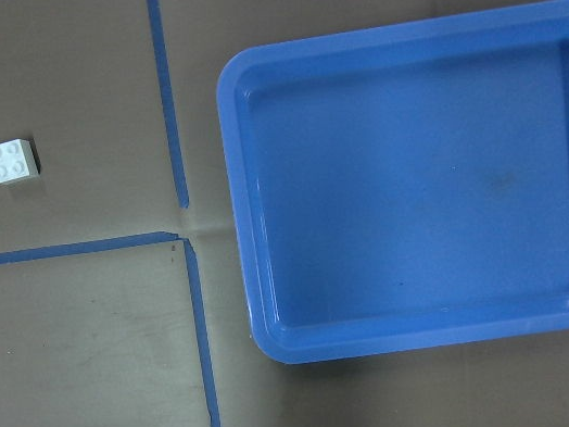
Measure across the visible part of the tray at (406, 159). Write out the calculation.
Real size ≈ 26.1 cm
Opposite edges: (399, 25), (443, 343)
Apparent size = √((443 - 399)² + (343 - 25)²) = 321 px
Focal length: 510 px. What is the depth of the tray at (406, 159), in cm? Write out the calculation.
Depth = focal length × real size / apparent size = 510 × 26.1 / 321 = 41.5 cm
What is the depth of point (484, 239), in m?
0.442
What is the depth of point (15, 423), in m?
0.491
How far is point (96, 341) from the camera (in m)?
0.475
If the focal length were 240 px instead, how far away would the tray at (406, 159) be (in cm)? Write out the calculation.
Depth = focal length × real size / apparent size = 240 × 26.1 / 321 = 19.5 cm
